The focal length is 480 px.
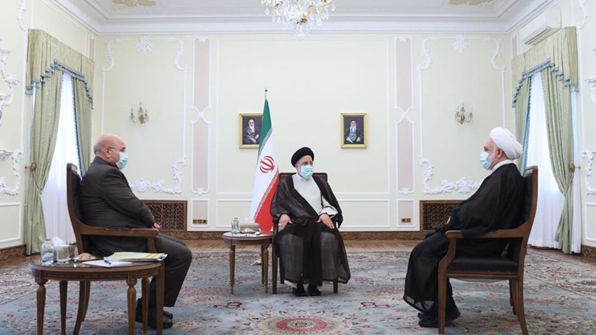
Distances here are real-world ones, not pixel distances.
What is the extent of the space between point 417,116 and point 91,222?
744 cm

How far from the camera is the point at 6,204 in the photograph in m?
6.69

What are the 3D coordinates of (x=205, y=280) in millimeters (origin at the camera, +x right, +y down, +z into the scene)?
(-998, 1224, 5192)

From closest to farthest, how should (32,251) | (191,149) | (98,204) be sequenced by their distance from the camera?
(98,204) < (32,251) < (191,149)

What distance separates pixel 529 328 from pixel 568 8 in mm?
5986

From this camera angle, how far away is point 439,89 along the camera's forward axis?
9.56 metres

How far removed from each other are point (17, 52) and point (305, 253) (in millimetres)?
5338

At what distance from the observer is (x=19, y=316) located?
366cm

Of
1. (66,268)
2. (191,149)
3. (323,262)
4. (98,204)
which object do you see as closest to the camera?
(66,268)

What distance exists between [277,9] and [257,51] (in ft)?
10.0

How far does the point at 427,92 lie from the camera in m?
9.56

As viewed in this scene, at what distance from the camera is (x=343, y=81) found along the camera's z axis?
31.5ft

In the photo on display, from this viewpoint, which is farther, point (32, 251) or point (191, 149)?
point (191, 149)

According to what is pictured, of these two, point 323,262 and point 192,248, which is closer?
point 323,262

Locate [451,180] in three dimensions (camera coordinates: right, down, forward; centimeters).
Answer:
(301, 25, 944)

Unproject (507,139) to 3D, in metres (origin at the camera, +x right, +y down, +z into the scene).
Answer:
(1.46, -0.20, 3.34)

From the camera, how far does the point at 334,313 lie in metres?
3.80

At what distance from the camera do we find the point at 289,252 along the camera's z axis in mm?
4483

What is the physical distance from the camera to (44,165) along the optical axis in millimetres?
7391

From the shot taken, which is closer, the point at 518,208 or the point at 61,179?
the point at 518,208

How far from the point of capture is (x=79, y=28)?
8918 mm

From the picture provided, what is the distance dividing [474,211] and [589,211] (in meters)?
4.77

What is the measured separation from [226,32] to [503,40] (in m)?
5.53
